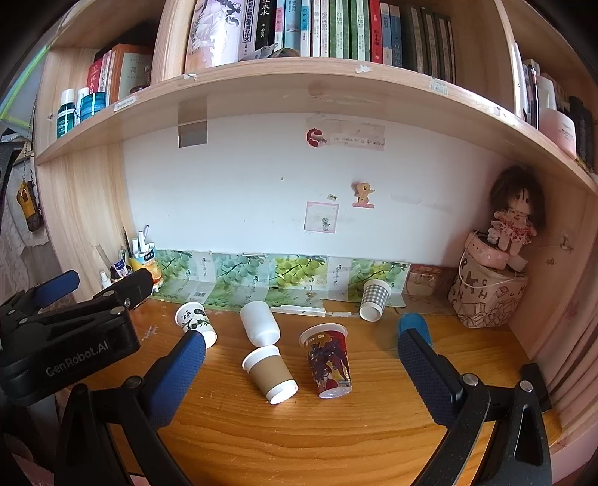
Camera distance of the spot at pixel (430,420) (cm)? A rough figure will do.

Estimated at 29 cm.

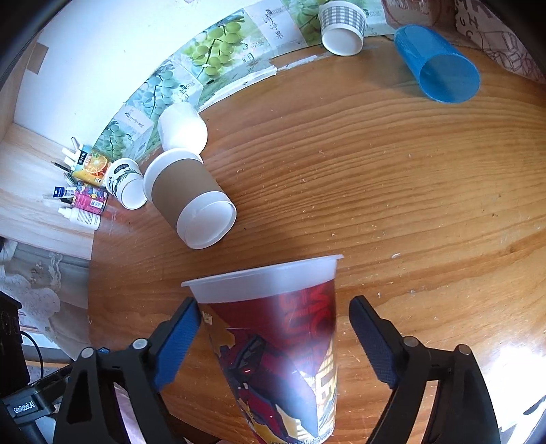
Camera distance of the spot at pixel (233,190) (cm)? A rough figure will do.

Estimated at 21 cm.

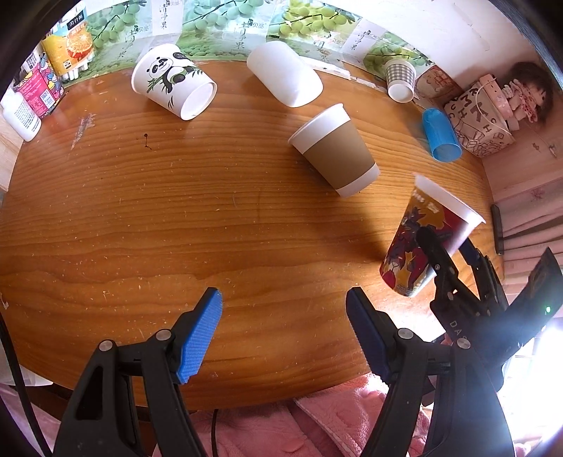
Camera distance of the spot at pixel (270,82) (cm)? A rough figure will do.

Estimated at 21 cm.

